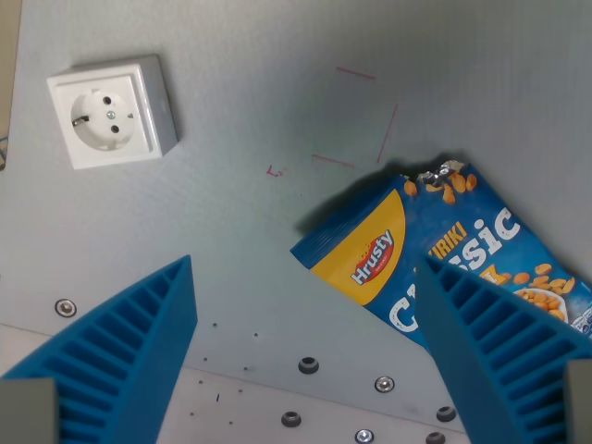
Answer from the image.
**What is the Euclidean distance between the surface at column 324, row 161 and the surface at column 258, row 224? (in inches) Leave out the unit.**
2.3

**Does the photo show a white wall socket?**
yes

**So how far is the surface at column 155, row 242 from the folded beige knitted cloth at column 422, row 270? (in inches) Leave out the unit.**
folded beige knitted cloth not visible

